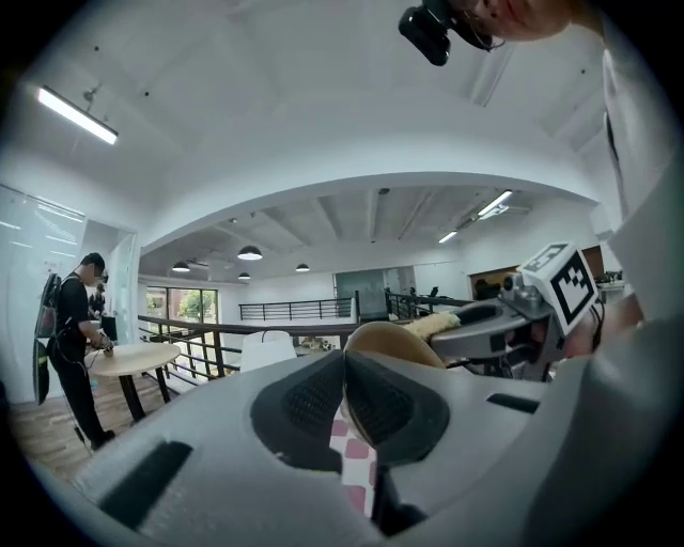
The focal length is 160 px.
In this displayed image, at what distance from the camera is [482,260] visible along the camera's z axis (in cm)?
512.3

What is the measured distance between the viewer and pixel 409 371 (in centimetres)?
6.8

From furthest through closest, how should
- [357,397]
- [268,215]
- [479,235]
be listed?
1. [479,235]
2. [268,215]
3. [357,397]

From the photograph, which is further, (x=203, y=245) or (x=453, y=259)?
(x=453, y=259)

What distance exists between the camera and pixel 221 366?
1.228 metres

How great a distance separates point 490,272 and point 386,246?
13.840ft

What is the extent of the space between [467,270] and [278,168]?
758.5cm

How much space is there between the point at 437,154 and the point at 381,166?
1.846 feet

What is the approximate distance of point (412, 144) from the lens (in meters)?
1.178

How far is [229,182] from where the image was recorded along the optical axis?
4.645 feet

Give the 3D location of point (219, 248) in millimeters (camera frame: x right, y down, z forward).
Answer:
(-4550, -819, 5139)

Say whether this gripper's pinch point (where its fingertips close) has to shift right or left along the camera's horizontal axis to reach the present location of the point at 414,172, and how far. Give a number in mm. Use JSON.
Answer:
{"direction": "right", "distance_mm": 596}

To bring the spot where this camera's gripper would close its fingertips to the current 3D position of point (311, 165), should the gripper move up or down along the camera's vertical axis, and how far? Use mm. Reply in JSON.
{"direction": "up", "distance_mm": 999}

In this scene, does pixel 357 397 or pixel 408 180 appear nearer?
pixel 357 397

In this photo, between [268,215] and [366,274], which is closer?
[268,215]

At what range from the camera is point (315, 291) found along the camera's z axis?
6.555m

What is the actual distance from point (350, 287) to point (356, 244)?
1.812 metres

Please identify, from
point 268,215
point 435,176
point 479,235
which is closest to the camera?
point 435,176

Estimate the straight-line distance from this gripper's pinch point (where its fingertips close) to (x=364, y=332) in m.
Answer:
0.032

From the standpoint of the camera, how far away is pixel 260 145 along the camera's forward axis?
141.0 cm

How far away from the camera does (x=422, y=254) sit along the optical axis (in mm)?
6212

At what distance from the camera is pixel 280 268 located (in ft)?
22.029

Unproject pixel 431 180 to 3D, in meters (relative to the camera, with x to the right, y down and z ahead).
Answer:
(0.808, -0.820, 1.238)

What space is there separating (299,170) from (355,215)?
384.6cm

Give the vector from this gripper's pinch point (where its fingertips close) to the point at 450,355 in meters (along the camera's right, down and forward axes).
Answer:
(0.100, 0.031, 0.022)

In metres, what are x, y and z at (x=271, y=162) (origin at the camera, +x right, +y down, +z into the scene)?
(-0.692, -1.068, 1.352)

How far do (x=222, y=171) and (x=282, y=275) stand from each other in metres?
5.559
